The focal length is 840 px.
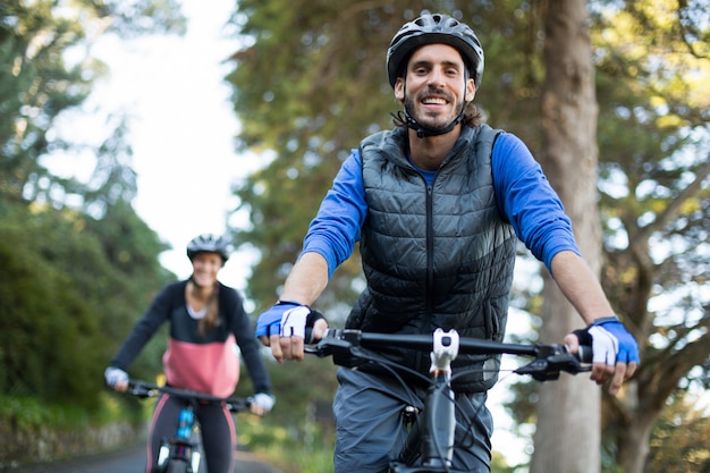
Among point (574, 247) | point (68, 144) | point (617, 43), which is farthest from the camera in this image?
point (68, 144)

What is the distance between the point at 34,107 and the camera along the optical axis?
13.9 meters

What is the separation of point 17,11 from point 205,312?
245 inches

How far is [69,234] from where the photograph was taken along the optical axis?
21719 mm

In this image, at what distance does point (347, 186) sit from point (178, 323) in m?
3.29

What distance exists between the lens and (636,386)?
12469mm

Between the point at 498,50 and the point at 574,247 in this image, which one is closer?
the point at 574,247

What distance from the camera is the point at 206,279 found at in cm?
640

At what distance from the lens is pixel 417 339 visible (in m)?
2.60

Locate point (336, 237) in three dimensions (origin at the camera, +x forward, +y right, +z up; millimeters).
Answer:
(3223, -72, -4)

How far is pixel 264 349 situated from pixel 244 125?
9.27 m

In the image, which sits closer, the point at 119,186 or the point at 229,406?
the point at 229,406

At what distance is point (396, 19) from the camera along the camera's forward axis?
11938 mm

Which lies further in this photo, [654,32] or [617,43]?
[617,43]

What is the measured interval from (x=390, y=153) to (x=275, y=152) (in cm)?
1539

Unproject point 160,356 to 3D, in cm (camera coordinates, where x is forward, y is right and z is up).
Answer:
(2973, -690, -426)

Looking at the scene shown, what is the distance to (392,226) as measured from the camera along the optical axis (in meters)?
3.29

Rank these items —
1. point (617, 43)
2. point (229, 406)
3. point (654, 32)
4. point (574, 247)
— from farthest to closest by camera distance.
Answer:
1. point (617, 43)
2. point (654, 32)
3. point (229, 406)
4. point (574, 247)

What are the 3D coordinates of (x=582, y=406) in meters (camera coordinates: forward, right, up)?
(9.42, 2.56, -1.91)

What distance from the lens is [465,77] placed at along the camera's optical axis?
345 cm

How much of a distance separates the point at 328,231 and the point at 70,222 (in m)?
20.9

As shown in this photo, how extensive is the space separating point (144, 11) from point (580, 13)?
20524 mm

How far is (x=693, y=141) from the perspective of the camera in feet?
39.9
